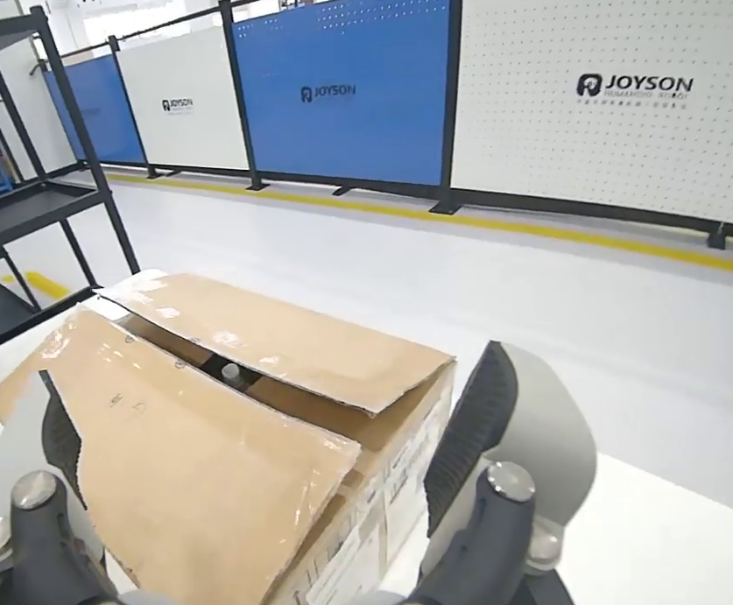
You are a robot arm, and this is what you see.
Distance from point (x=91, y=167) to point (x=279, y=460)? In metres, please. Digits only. 0.92
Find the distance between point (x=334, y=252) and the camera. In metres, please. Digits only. 2.17
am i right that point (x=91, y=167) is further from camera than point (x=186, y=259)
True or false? false
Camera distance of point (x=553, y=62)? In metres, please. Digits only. 2.00
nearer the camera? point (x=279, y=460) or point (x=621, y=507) point (x=279, y=460)
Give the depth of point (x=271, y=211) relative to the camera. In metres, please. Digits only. 2.68
